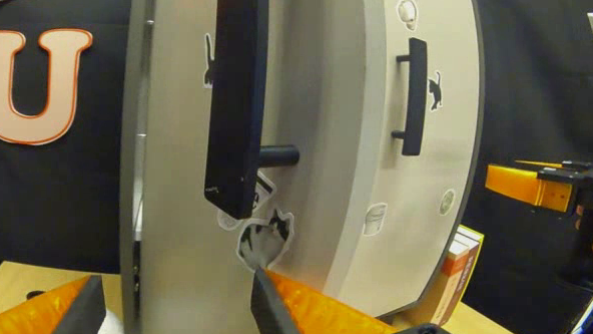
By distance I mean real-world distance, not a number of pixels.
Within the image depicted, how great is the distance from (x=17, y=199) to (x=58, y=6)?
1.887 feet

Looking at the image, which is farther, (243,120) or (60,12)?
(60,12)

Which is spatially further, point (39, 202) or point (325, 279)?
point (39, 202)

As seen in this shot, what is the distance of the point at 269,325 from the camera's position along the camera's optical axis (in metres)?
0.119

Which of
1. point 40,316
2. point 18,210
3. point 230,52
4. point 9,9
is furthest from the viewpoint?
point 18,210

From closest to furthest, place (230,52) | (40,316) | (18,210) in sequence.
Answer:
(40,316) < (230,52) < (18,210)

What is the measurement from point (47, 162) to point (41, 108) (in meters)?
0.155

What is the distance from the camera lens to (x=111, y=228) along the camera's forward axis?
0.711m

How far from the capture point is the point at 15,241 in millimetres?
594

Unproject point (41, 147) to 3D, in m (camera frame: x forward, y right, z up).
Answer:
(0.574, -0.588, 0.038)

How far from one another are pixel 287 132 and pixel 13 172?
77.6 centimetres

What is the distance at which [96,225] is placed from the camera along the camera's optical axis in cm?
69.0

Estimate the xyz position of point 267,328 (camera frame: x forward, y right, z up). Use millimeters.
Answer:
(120, -6, -77)

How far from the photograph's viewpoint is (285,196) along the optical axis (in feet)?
0.526

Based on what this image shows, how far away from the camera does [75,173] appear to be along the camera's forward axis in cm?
63.0

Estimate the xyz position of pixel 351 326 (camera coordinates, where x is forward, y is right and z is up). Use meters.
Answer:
(0.108, 0.026, -0.068)

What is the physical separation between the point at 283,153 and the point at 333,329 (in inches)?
3.50

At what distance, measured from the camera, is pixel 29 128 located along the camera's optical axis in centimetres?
54.4

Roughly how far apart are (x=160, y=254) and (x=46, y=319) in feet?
0.738

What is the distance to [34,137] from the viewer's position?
21.86 inches

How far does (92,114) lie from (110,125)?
2.11 inches

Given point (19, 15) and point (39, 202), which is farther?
point (39, 202)

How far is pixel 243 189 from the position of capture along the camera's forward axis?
5.10 inches
